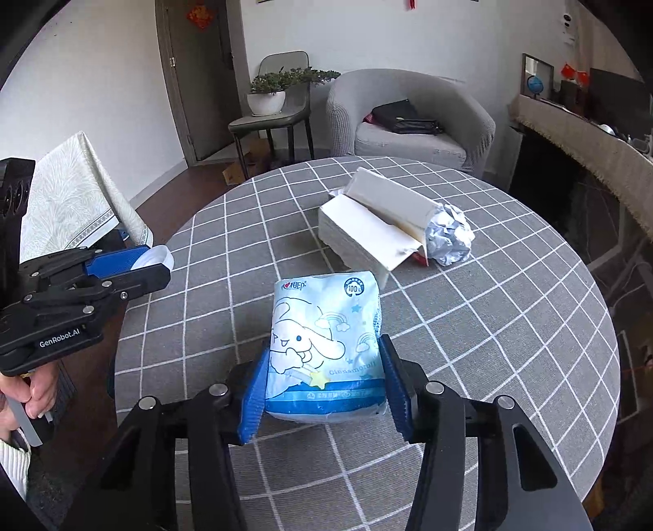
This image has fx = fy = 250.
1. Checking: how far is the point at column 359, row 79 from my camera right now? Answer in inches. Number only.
39.5
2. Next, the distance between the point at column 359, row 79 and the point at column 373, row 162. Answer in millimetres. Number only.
1086
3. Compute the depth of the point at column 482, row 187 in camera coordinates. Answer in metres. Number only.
0.285
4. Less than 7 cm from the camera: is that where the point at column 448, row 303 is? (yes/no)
No.
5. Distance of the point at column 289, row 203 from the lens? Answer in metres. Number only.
0.266
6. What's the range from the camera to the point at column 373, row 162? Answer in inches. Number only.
13.1
